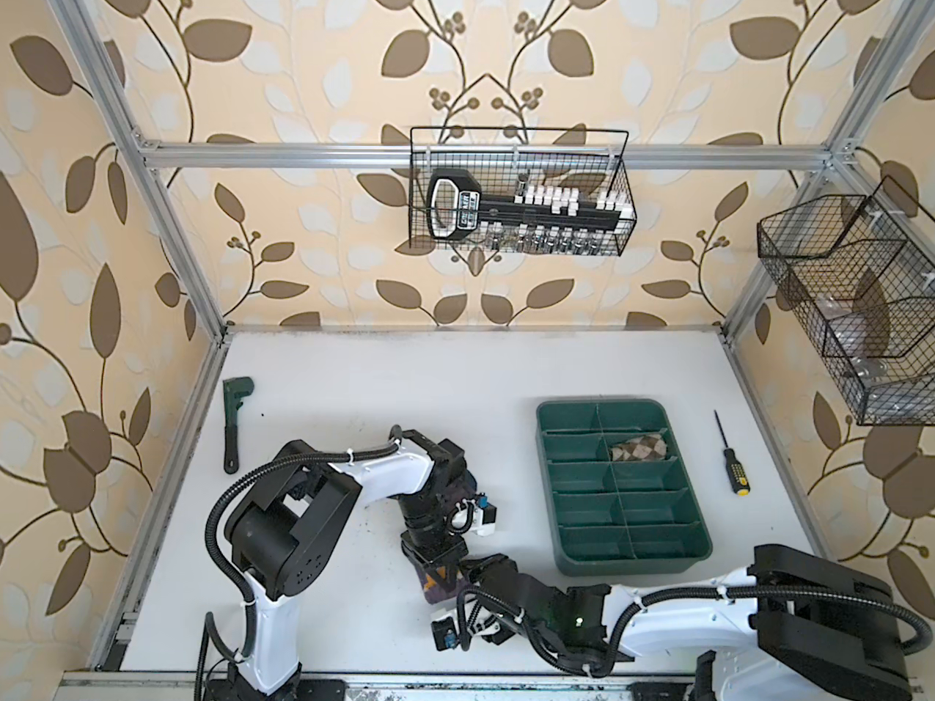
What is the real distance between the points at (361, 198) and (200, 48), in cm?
33.1
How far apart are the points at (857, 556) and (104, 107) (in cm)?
142.4
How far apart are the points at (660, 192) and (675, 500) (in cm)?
56.5
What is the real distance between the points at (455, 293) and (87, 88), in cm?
72.1
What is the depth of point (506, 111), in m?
0.891
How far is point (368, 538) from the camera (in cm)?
92.6
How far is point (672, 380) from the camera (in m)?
1.140
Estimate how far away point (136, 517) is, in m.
0.967
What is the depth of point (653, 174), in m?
0.976
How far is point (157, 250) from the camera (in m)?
1.056
